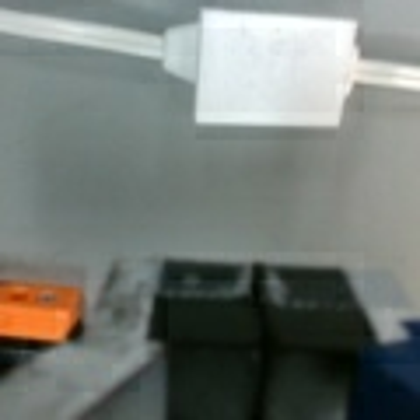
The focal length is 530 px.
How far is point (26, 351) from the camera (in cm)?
20.2
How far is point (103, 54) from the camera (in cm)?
17.1
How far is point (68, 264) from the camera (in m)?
0.205
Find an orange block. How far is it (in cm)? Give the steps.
Pixel: (43, 313)
Edges: (42, 285), (42, 341)
Size in the image = 341 - 285 = 56 px
Actual size ~ 2.1 cm
Depth = focal length * actual size / size in the image = 530 * 2.1 / 56 = 19.9 cm
